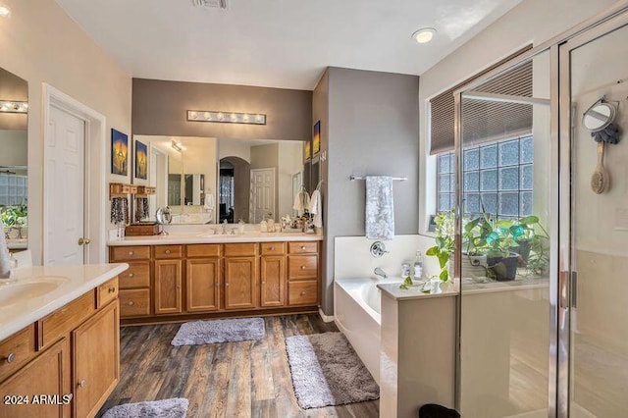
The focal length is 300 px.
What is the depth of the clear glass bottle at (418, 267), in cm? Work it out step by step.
Opposite edges: (418, 250), (418, 280)
True size ≈ 31.8 cm
Size in the image = 280 - 250 = 30 px
Depth = focal length * true size / size in the image = 300 * 31.8 / 30 = 318.0 cm
